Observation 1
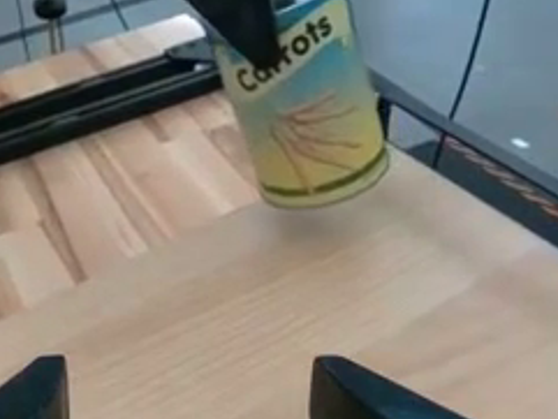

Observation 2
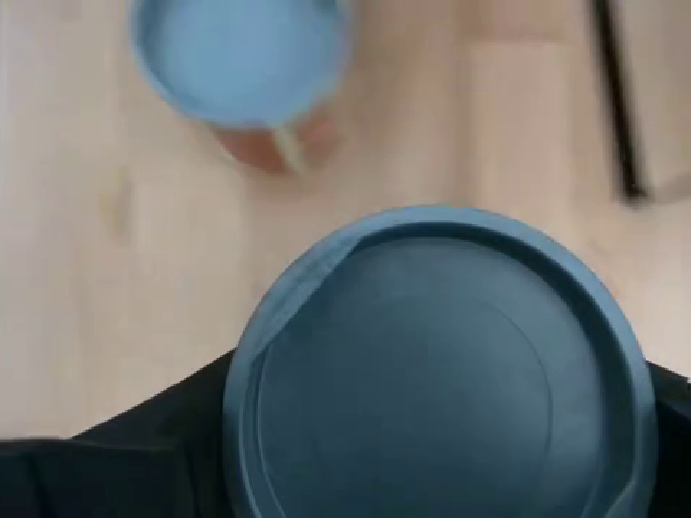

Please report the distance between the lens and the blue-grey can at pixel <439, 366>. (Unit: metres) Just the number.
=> 0.08
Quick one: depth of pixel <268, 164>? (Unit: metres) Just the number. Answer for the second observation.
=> 0.19
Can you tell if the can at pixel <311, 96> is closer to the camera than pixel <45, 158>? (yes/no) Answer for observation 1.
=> yes
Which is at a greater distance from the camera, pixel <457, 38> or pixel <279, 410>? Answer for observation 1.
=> pixel <457, 38>
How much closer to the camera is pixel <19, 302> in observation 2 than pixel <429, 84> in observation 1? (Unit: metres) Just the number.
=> 2.37
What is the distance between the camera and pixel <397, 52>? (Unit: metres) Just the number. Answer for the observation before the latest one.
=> 2.73
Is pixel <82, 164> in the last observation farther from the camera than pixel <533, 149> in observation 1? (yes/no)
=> no
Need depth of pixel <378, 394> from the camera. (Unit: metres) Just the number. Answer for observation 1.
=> 0.09
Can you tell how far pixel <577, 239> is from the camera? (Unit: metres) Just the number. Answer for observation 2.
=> 0.19
